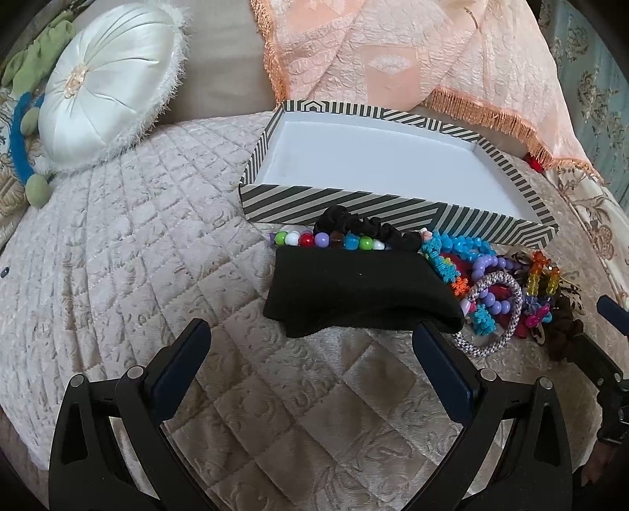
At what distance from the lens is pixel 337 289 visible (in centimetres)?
11.8

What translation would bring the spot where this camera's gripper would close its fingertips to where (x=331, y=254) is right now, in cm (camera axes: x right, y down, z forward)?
(1.1, -3.6, 0.3)

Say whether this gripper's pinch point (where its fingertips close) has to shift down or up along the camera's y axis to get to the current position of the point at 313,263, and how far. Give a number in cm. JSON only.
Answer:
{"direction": "up", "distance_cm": 3.2}

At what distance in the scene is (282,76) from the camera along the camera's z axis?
34.1cm

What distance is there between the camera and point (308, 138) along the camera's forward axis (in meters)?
0.281

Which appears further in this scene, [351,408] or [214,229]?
[214,229]

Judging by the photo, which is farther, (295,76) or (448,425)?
(295,76)

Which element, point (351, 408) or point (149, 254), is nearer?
point (351, 408)

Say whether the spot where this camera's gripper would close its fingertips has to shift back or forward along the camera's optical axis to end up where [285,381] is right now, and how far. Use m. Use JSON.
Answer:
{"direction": "back", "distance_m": 0.018}

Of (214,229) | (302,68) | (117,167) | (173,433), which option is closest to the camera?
(173,433)

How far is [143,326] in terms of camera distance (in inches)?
4.89

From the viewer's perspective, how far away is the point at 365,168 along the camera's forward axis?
24.0cm

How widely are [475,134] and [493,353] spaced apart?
35.9 centimetres

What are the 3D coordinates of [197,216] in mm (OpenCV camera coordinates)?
(-99, -36, 193)

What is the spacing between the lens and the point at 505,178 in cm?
25.1

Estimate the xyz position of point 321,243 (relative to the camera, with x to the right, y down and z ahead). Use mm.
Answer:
(6, -9, 140)

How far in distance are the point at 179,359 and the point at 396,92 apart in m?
0.464

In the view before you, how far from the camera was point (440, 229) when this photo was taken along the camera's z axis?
17.6 cm

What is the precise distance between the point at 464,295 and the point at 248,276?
13.6 cm

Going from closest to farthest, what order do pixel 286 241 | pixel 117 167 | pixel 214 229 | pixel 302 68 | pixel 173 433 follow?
pixel 173 433, pixel 286 241, pixel 214 229, pixel 117 167, pixel 302 68

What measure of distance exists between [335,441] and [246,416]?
0.149ft

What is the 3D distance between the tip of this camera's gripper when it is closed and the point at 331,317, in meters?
0.012

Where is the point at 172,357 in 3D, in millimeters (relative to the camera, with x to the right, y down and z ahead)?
(-52, 37, 74)

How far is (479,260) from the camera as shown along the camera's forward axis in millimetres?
141

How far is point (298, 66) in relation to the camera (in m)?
0.325

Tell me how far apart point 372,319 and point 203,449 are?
11.3 cm

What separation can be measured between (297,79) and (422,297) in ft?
1.355
